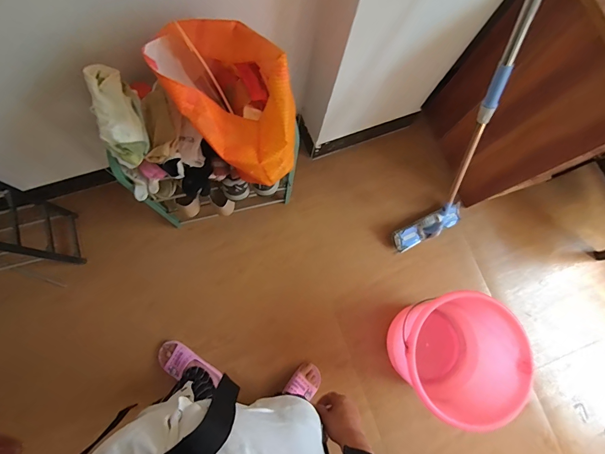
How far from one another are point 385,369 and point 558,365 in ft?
2.113

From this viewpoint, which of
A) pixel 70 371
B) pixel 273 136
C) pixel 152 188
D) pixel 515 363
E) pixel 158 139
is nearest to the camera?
pixel 273 136

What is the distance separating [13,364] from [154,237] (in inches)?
27.51

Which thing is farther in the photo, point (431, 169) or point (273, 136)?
point (431, 169)

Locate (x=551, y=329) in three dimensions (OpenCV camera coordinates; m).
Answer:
(0.925, 0.380, 1.254)

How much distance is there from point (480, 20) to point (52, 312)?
1686 millimetres

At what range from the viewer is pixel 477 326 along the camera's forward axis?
1.117 metres

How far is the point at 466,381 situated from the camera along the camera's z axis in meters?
1.075

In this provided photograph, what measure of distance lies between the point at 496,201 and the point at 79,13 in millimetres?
1519

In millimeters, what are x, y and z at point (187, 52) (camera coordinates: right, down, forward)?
(-238, -359, 693)

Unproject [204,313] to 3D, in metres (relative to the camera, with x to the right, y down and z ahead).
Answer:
(-0.347, 0.308, 1.200)

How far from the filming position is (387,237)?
4.166ft

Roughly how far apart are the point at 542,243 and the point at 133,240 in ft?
5.157

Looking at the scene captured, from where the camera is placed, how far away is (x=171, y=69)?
2.300 feet

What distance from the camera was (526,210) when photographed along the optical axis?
52.60 inches

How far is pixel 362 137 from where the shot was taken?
1322 millimetres

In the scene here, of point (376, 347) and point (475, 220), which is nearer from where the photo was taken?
point (376, 347)

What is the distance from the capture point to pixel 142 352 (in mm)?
1230

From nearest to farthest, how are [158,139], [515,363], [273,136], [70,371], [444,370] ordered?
[273,136] < [158,139] < [515,363] < [444,370] < [70,371]

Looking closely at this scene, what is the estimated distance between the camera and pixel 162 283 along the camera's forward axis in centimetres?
125.0

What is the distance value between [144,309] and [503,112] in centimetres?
139.1

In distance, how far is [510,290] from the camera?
128.9 centimetres

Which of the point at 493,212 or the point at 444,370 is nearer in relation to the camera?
the point at 444,370
